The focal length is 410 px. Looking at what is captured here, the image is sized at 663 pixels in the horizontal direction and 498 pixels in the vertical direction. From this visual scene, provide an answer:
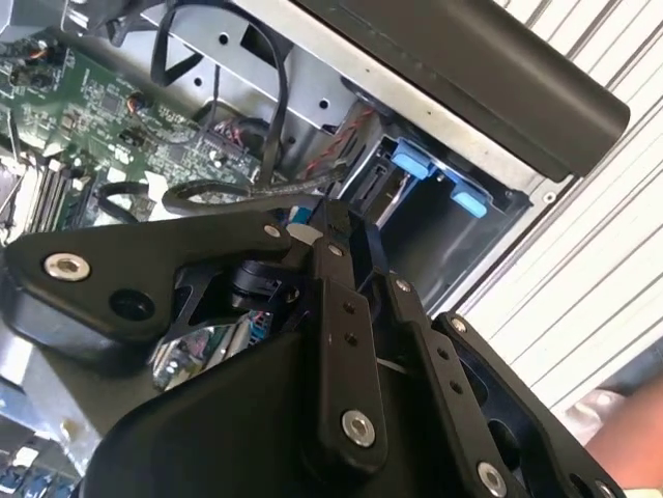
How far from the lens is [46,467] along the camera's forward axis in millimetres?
335

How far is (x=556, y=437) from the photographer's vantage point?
87 millimetres

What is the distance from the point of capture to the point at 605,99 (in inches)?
6.02

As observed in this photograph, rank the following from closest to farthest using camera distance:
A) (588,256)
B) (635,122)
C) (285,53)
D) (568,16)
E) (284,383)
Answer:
(284,383)
(285,53)
(568,16)
(635,122)
(588,256)

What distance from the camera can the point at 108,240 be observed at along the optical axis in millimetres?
78

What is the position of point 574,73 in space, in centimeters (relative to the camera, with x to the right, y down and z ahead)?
(9.1, -6.5, 15.1)

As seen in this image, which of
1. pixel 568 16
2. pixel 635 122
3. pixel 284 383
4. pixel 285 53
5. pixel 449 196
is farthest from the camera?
pixel 635 122

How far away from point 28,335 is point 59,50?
1.018 ft

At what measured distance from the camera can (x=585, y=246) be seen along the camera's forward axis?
0.36 m

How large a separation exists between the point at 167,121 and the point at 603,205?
361mm

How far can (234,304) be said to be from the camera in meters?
0.10

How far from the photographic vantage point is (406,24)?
5.54 inches

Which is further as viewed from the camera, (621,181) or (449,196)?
(621,181)

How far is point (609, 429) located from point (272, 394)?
2.267 ft

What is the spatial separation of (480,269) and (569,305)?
258 mm

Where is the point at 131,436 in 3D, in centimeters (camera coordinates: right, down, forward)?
(-2.7, 2.5, 5.4)

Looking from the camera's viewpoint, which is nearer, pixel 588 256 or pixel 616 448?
pixel 588 256

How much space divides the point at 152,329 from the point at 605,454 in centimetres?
70.6

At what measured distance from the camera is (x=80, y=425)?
61mm

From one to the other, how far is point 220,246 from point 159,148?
0.26m

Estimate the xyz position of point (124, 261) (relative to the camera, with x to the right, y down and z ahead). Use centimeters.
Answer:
(-3.8, 0.3, 7.5)

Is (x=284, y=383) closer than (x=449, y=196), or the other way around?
(x=284, y=383)

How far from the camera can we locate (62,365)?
64 millimetres
